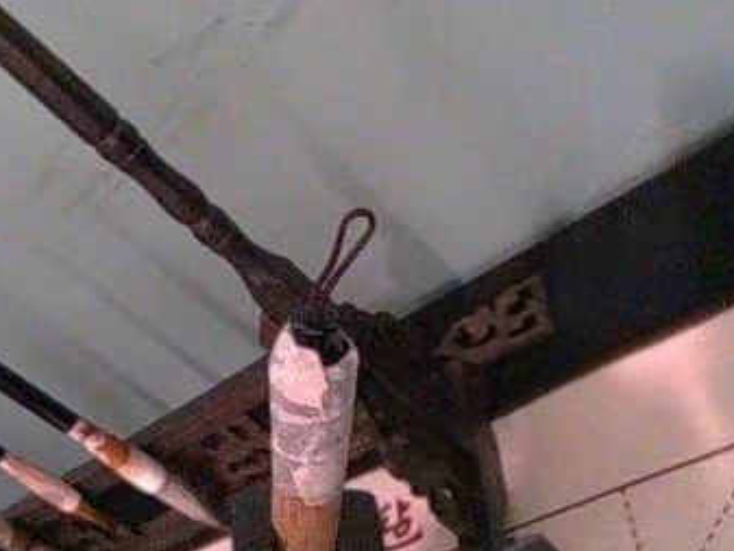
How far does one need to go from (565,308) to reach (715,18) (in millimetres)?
134

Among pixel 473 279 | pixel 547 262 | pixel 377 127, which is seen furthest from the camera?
pixel 473 279

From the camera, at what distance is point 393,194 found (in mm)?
418

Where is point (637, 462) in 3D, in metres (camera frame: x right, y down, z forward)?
(0.095, 0.066, 0.320)

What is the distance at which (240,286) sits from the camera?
1.496 feet

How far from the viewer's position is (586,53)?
37.1cm

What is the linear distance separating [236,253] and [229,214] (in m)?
0.15

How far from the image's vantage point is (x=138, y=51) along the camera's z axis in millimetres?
362

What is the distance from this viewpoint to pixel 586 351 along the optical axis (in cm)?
36.8

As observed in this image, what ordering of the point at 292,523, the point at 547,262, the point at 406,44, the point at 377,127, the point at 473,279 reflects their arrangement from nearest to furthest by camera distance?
the point at 292,523 < the point at 406,44 < the point at 377,127 < the point at 547,262 < the point at 473,279

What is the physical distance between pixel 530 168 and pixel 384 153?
0.225 feet

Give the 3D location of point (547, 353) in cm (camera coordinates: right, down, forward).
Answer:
(7.6, 3.3, 38.0)

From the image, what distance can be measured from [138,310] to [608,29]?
0.28m

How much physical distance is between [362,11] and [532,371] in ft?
0.55

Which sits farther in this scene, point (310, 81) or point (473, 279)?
point (473, 279)

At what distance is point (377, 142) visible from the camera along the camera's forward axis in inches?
15.65

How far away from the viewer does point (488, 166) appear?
0.41 m

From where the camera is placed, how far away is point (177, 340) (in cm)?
48.3

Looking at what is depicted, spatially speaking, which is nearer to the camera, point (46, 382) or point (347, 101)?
point (347, 101)

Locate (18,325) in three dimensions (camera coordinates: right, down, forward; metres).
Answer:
(-0.199, 0.029, 0.473)

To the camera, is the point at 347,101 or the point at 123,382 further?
the point at 123,382

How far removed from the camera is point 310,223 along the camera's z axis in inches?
16.87
